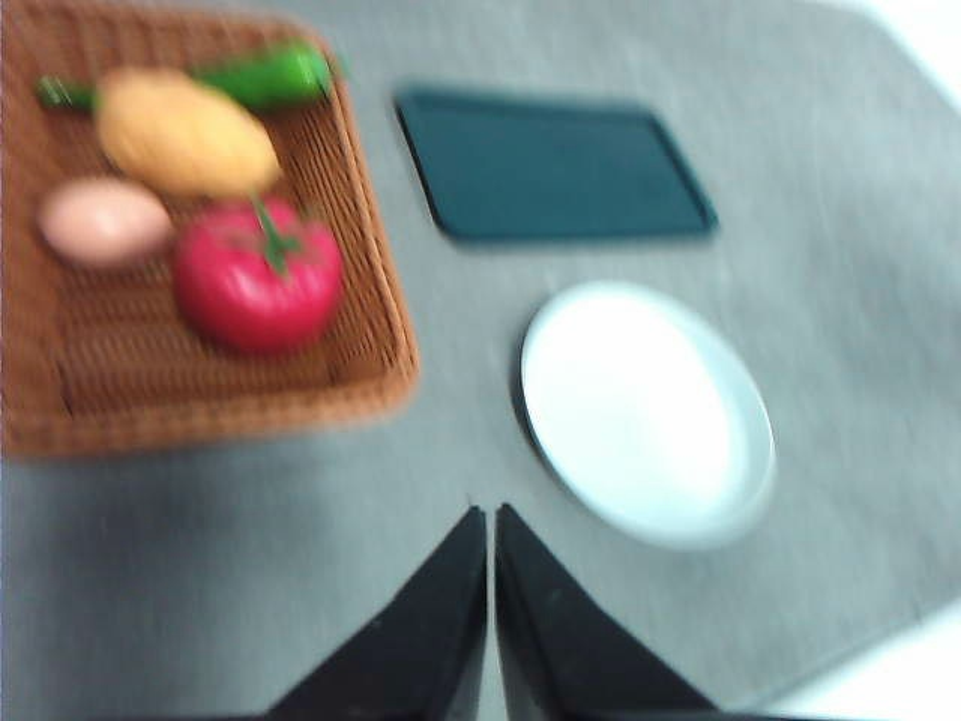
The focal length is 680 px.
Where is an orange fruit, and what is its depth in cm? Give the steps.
Pixel: (185, 134)
Edge pixels: (159, 191), (209, 88)
Size in pixels = sqrt((209 - 159)^2 + (191 - 88)^2) = 114 px
True size: about 6.4 cm
Distance from the camera = focal length * true size / size in pixels = 680 * 6.4 / 114 = 38.2 cm
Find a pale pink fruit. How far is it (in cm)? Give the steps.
Pixel: (104, 224)
Edge pixels: (90, 179), (119, 266)
Size in pixels = sqrt((119 - 90)^2 + (266 - 179)^2) = 92 px
True size: about 4.5 cm
Distance from the camera = focal length * true size / size in pixels = 680 * 4.5 / 92 = 33.3 cm
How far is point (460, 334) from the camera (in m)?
0.45
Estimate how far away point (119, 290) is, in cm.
36.9
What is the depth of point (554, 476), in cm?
41.8
